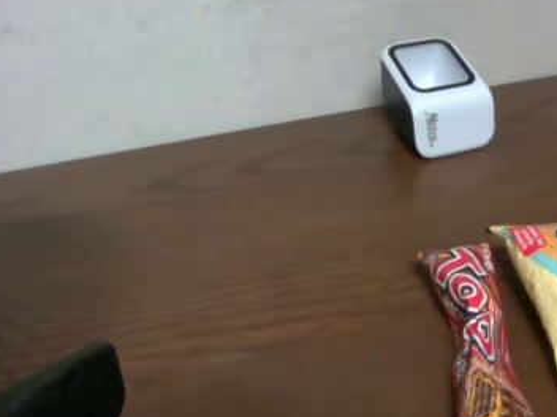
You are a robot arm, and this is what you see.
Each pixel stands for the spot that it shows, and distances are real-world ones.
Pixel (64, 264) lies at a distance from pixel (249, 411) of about 23.1 cm.
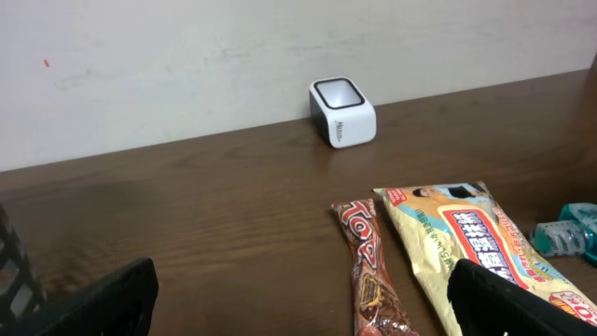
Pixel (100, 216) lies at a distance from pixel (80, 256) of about 7.4 cm.
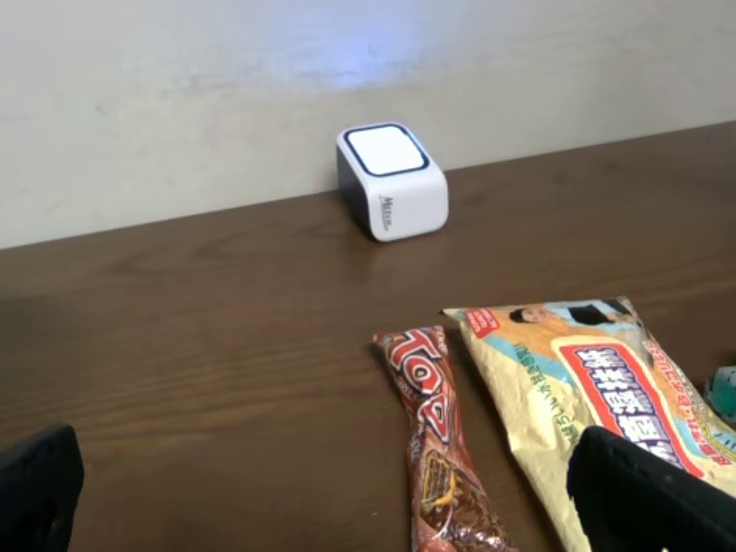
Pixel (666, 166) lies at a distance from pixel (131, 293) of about 67.5 cm.
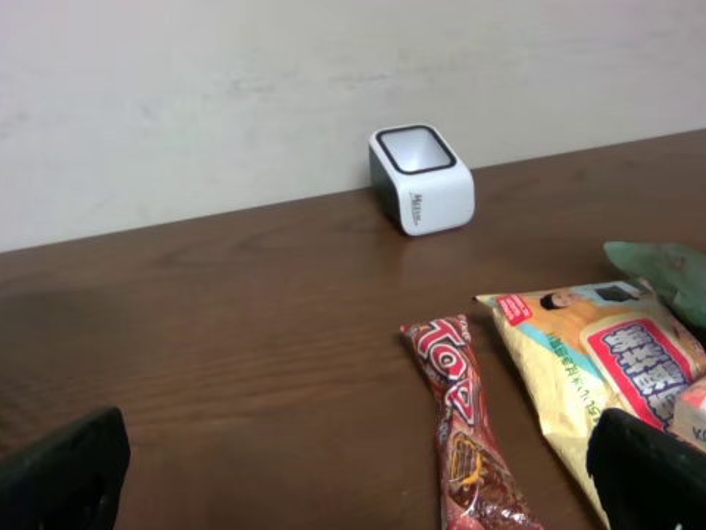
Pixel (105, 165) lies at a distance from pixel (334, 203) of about 27.4 cm.
